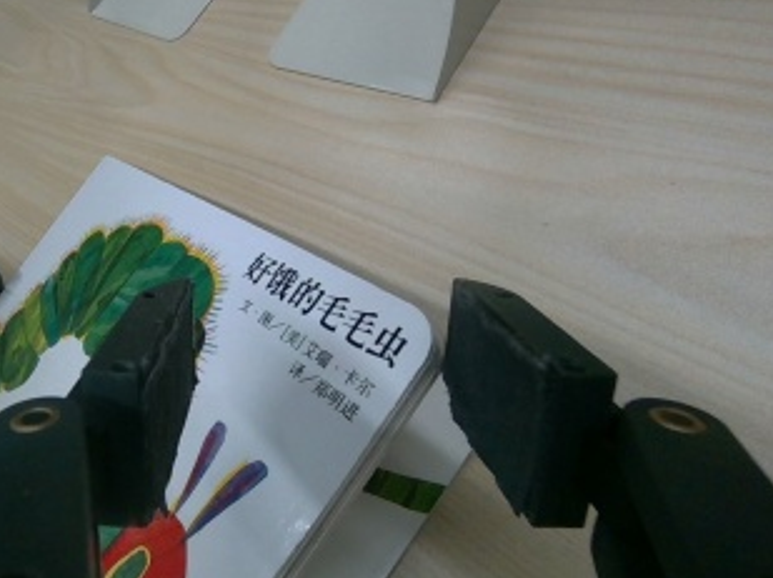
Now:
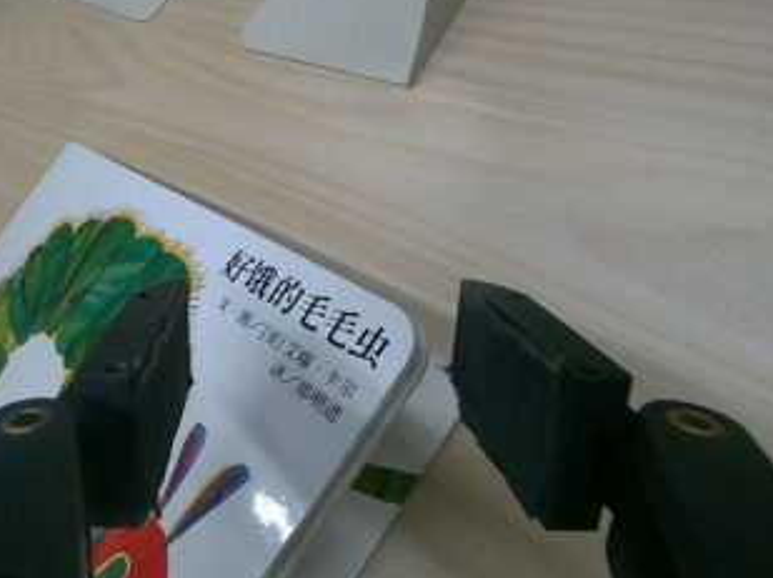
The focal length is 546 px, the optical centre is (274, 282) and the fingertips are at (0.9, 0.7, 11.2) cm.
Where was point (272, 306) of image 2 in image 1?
[293, 307]
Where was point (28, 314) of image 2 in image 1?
[59, 317]
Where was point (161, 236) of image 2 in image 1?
[186, 241]
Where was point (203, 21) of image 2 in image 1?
[232, 40]
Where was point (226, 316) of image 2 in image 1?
[247, 317]
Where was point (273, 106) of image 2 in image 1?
[302, 121]
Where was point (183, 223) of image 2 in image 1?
[209, 229]
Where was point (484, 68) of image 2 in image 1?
[507, 85]
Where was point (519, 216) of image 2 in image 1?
[543, 225]
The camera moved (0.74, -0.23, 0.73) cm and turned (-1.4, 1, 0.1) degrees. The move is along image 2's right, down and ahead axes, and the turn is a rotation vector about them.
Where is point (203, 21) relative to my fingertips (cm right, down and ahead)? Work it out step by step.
Match in image 1: (232, 40)
Lens distortion: small
Corrected for the turn = (232, 40) rotated by (1.4, -1, -0.1) degrees = (221, 24)
Shift in x = 221 - 203 = 18 px
Pixels from centre = 221 - 274 = -53 px
Depth = (focal length × move right - pixels from centre × move ahead) / shift = (546 × 0.74 - (-53) × 0.73) / 18 = (404.04 - (-38.69)) / 18 = 442.73 / 18 = 24.6 cm
Right of the camera = (x - centre x) × depth / focal length = (203 - 274) × 24.6 / 546 = -3.2 cm
Down from the camera = (y - centre y) × depth / focal length = (21 - 282) × 24.6 / 546 = -11.8 cm
From the fingertips = (right, down, depth) - fingertips = (-3.2, -11.8, 24.6) - (0.9, 0.7, 11.2) = (-4.1, -12.5, 13.4) cm
Would closing now pinch that exact spot? no
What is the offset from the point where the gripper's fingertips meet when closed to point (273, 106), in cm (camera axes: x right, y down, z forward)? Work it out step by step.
Match in image 1: (302, 121)
Lens distortion: small
Corrected for the turn = (302, 121) rotated by (1.4, -1, -0.1) degrees = (292, 106)
Shift in x = 292 - 273 = 19 px
Pixels from centre = 292 - 274 = 18 px
Depth = (focal length × move right - pixels from centre × move ahead) / shift = (546 × 0.74 - 18 × 0.73) / 19 = (404.04 - 13.14) / 19 = 390.9 / 19 = 20.6 cm
Right of the camera = (x - centre x) × depth / focal length = (273 - 274) × 20.6 / 546 = 0.0 cm
Down from the camera = (y - centre y) × depth / focal length = (106 - 282) × 20.6 / 546 = -6.6 cm
From the fingertips = (right, down, depth) - fingertips = (0.0, -6.6, 20.6) - (0.9, 0.7, 11.2) = (-0.9, -7.3, 9.4) cm
Would closing now pinch that exact spot? no
